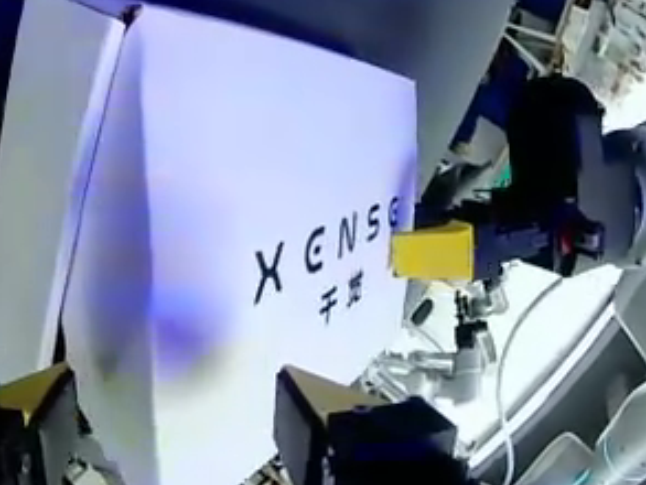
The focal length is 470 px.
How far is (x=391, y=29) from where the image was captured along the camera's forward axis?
0.27 meters

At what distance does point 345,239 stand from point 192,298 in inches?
3.21

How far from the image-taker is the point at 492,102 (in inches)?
158.22

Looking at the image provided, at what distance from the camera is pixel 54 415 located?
0.08m

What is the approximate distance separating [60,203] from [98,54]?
3.5cm

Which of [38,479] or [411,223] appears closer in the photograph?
[38,479]

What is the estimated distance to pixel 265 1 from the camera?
6.38 inches

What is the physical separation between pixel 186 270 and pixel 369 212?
0.11 metres

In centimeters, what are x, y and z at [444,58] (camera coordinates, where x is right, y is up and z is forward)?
(12.5, 16.8, 41.4)

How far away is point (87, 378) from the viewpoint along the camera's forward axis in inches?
4.21

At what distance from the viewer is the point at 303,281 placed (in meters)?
0.15

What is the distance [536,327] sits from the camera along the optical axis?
4.52m

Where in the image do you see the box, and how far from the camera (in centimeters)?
(219, 217), 10.7 centimeters

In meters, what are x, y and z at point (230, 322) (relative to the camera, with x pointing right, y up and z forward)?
(-0.024, -0.021, 0.120)

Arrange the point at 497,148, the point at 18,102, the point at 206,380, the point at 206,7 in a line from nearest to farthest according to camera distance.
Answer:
the point at 18,102, the point at 206,380, the point at 206,7, the point at 497,148

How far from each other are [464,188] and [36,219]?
53.77 inches

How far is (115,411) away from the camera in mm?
105

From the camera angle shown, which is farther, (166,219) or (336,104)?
(336,104)
